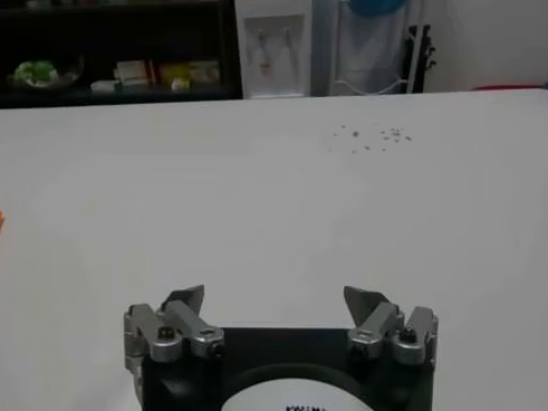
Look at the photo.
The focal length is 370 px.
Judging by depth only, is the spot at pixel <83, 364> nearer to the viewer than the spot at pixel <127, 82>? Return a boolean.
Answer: True
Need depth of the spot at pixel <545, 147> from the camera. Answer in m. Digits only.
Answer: 0.479
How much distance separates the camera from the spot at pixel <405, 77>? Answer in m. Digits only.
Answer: 1.731
